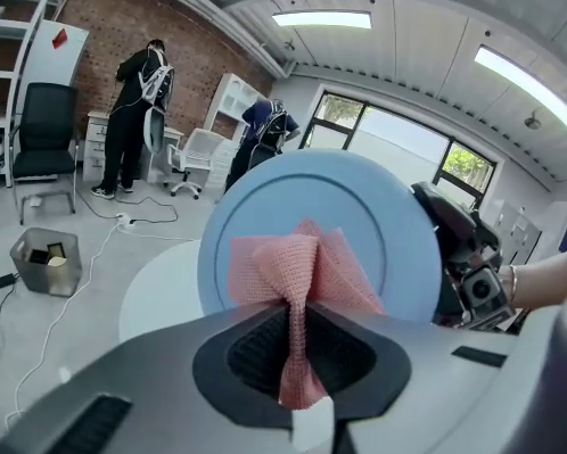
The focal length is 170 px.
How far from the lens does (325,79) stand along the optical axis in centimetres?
250.0

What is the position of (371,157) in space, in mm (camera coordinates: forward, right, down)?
(2663, 1555, -1215)

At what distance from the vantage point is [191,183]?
216.6 centimetres

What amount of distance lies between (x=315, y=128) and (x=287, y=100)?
0.82m

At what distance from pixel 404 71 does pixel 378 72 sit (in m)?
0.47

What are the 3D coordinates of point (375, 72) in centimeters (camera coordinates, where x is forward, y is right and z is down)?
(187.5, 142.6, -242.8)

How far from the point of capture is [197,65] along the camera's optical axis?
1.80m

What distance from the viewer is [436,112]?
5.552 ft

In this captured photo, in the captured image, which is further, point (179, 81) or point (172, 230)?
point (179, 81)

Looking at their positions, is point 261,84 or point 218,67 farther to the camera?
point 261,84

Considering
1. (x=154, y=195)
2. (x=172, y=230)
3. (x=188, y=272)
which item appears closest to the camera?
(x=188, y=272)

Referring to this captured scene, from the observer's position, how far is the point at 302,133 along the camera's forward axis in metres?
3.08

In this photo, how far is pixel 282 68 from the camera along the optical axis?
263.6 centimetres

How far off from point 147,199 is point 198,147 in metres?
0.82

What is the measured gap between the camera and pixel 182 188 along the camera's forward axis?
2.17 meters

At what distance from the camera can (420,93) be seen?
173.6 centimetres

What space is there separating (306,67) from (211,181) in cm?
285.3
